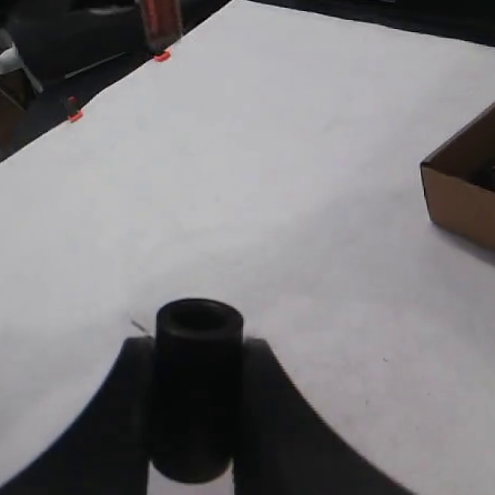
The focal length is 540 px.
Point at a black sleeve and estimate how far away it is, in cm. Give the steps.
Location: (195, 396)
Endpoints: (190, 483), (202, 298)
Size in the image = sqrt((202 - 190)**2 + (483 - 298)**2) = 185 px
Actual size ~ 3.5 cm
Depth = focal length * actual size / size in the image = 540 * 3.5 / 185 = 10.2 cm
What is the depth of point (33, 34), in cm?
153.7
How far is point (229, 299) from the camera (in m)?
0.369
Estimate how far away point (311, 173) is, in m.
0.427
